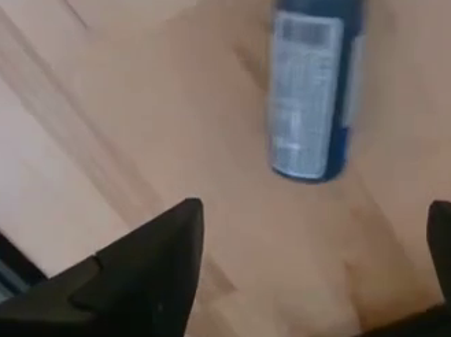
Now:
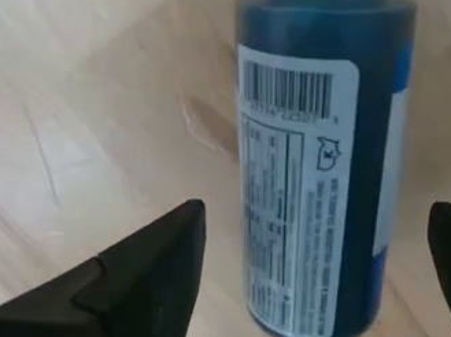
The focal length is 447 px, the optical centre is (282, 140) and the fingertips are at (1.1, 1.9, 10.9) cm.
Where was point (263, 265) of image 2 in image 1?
[284, 133]
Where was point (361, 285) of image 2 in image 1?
[335, 145]
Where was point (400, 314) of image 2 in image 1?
[358, 187]
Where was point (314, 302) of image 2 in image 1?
[313, 153]
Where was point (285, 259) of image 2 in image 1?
[299, 127]
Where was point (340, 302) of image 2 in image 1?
[328, 156]
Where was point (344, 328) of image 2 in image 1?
[329, 173]
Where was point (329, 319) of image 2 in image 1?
[321, 164]
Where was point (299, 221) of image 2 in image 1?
[306, 105]
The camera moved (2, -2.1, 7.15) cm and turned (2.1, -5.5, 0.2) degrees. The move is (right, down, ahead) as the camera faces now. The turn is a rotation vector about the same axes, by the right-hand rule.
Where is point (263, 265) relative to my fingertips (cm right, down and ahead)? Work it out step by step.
Same point in image 1: (284, 133)
Lens distortion: small
With the camera's turn undone = (284, 133) rotated by (-2.1, 5.5, -0.2) degrees = (327, 149)
Shift in y = 149 - 265 = -116 px
Pixels from centre = 149 - 140 = 9 px
Depth = (focal length * move down - pixels from centre * move ahead) / shift = (447 * (-2.1) - 9 * 7.15) / (-116) = (-938.7 - 64.35) / (-116) = -1003.05 / (-116) = 8.6 cm
Right of the camera = (x - centre x) * depth / focal length = (263 - 282) * 8.6 / 447 = -0.4 cm
Down from the camera = (y - centre y) * depth / focal length = (265 - 140) * 8.6 / 447 = 2.4 cm
Offset = (right, down, depth) - fingertips = (-0.4, 2.4, 8.6) - (1.1, 1.9, 10.9) = (-1.5, 0.5, -2.3) cm
Between the fingers? yes
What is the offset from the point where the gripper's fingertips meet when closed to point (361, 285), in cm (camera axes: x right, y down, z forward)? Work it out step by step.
Same point in image 1: (335, 145)
Lens distortion: small
With the camera's turn undone = (335, 145) rotated by (-2.1, 5.5, -0.2) degrees = (379, 161)
Shift in y = 161 - 285 = -124 px
Pixels from centre = 161 - 140 = 21 px
Depth = (focal length * move down - pixels from centre * move ahead) / shift = (447 * (-2.1) - 21 * 7.15) / (-124) = (-938.7 - 150.15) / (-124) = -1088.85 / (-124) = 8.8 cm
Right of the camera = (x - centre x) * depth / focal length = (361 - 282) * 8.8 / 447 = 1.6 cm
Down from the camera = (y - centre y) * depth / focal length = (285 - 140) * 8.8 / 447 = 2.9 cm
Offset = (right, down, depth) - fingertips = (1.6, 2.9, 8.8) - (1.1, 1.9, 10.9) = (0.5, 1.0, -2.1) cm
Between the fingers? yes
